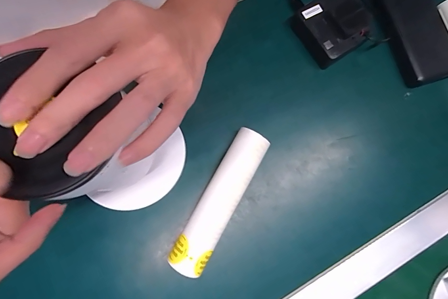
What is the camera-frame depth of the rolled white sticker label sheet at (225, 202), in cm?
30.3
